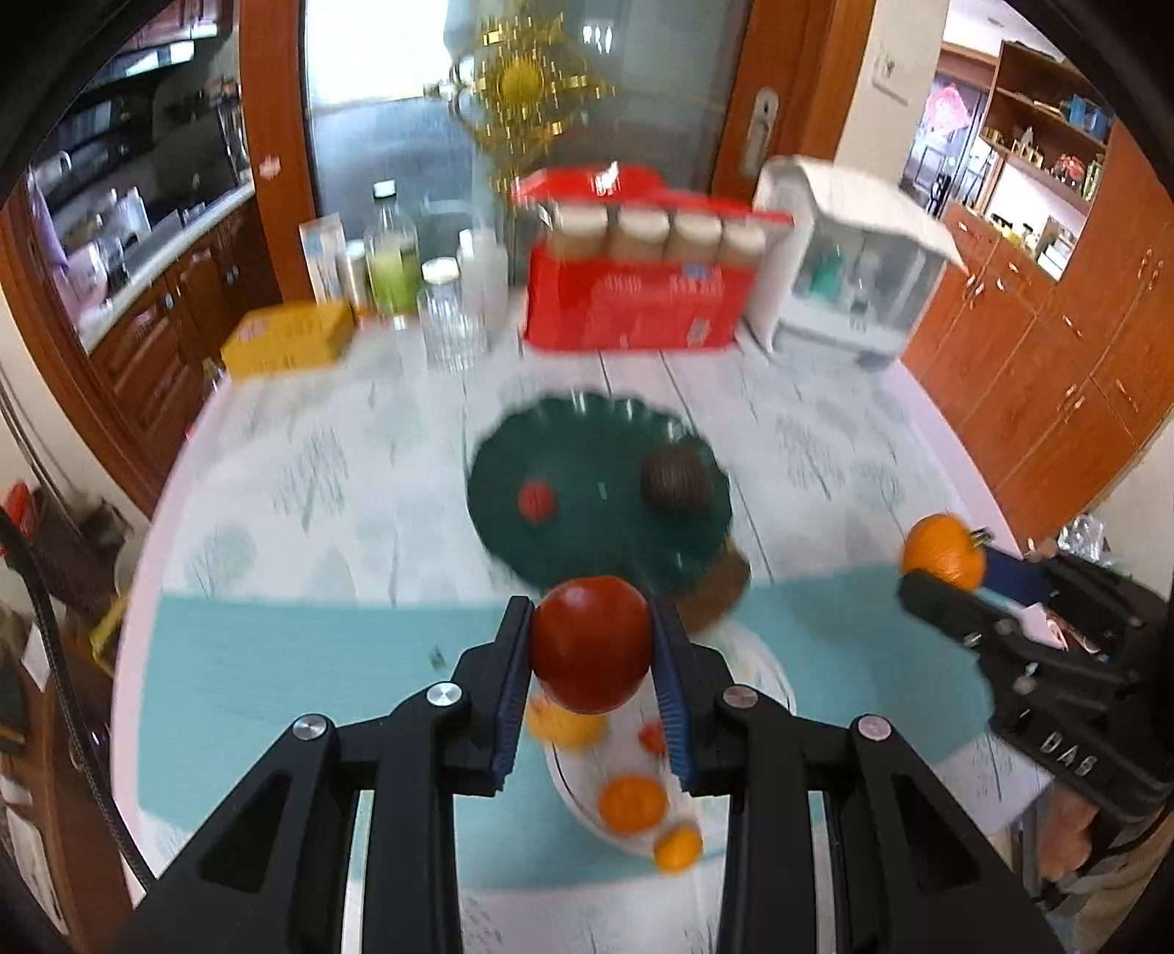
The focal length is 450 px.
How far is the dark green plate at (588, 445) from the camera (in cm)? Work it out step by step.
Actual span ≈ 24.0 cm
Opposite edges: (467, 486), (728, 499)
Apparent span = √((728 − 467)² + (499 − 486)²) = 261 px
Distance = focal length × actual span / apparent span = 450 × 24.0 / 261 = 41.4 cm
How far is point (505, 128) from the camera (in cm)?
45.7
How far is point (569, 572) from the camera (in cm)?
36.8
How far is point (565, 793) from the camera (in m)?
0.27
